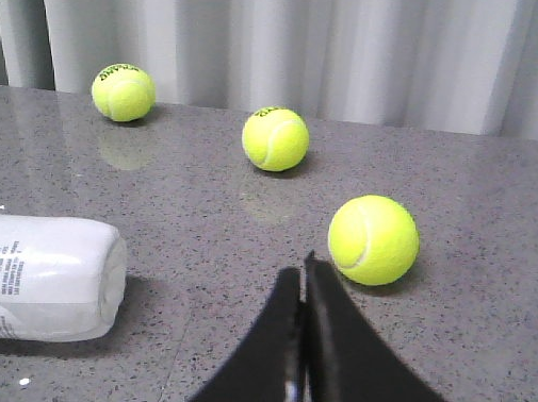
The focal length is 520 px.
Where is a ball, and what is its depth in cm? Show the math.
Position in the image: (372, 231)
Endpoints: (328, 240), (418, 240)
Span in the image = 418 - 328 = 90 px
Real span ≈ 6.5 cm
Depth = focal length × real span / span in the image = 520 × 6.5 / 90 = 37.6 cm
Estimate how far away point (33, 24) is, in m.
0.674
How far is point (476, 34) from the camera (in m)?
0.634
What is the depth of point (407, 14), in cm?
62.8
